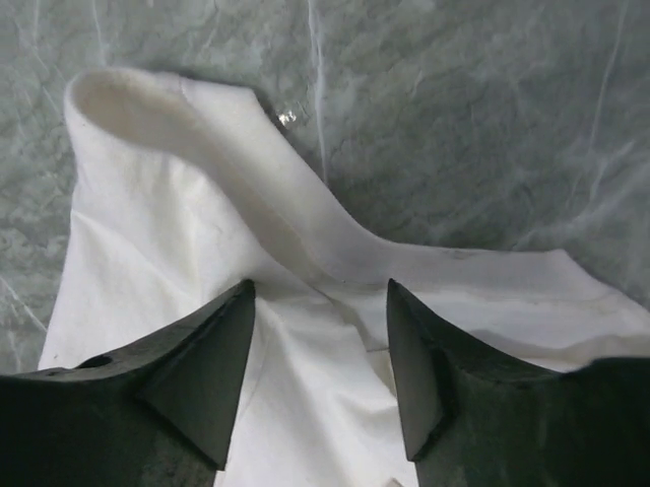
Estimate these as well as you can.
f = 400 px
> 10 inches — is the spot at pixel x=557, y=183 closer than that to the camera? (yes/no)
Yes
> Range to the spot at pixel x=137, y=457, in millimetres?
Roughly 66 millimetres
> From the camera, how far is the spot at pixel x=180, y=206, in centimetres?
Roughly 14.8 centimetres
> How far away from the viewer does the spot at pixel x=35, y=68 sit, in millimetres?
Roughly 145 millimetres
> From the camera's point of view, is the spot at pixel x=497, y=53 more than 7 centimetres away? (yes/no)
Yes
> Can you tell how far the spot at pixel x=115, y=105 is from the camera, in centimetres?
Roughly 13.7 centimetres
